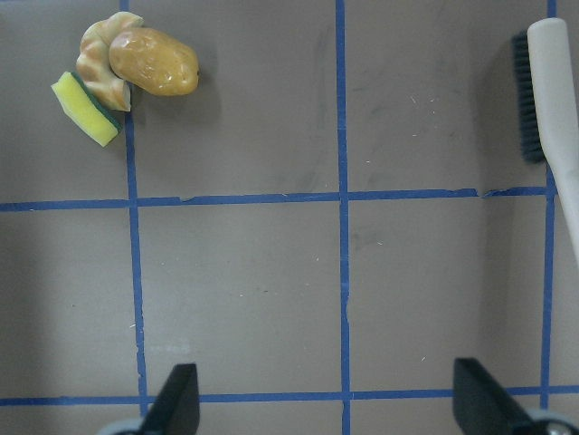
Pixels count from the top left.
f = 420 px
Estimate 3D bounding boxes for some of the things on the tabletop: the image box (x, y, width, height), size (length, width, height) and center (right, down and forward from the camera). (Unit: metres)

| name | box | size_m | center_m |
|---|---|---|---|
| yellow green sponge | [52, 72, 69, 75] | [0.071, 0.034, 0.053] | [-0.213, -0.114, 0.454] |
| beige toy dumpling | [76, 12, 68, 99] | [0.103, 0.060, 0.030] | [-0.195, -0.172, 0.461] |

